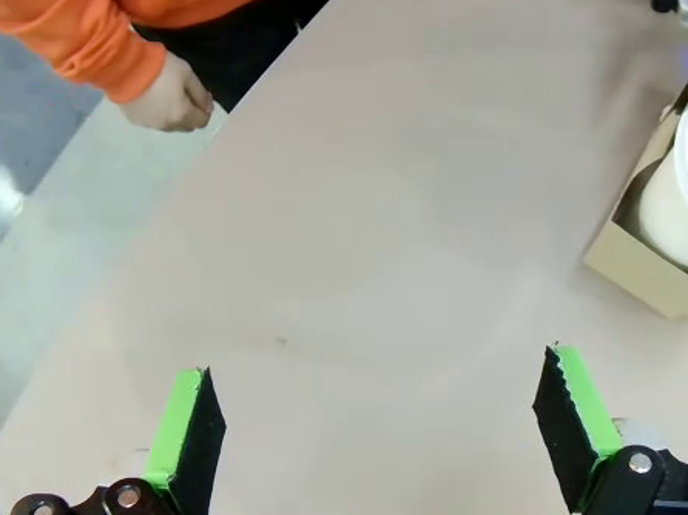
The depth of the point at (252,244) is 45.0 centimeters.
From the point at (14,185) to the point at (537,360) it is 193.0 centimeters.
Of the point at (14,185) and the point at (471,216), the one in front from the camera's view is the point at (471,216).
